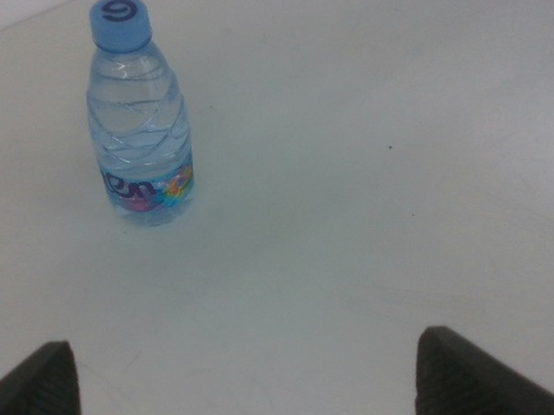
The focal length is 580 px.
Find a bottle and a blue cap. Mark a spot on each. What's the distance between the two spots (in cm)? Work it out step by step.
Bottle: at (137, 110), depth ≈ 32.9 cm
Blue cap: at (120, 21), depth ≈ 29.7 cm
Difference across the image ≈ 3.9 cm
Depth difference = 32.9 - 29.7 = 3.2 cm
Straight-line distance = sqrt(difference across the image^2 + depth difference^2) = sqrt(3.9^2 + 3.2^2) = 5.0 cm
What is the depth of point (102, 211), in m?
0.440
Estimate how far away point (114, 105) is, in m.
0.331
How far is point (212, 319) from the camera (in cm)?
38.3
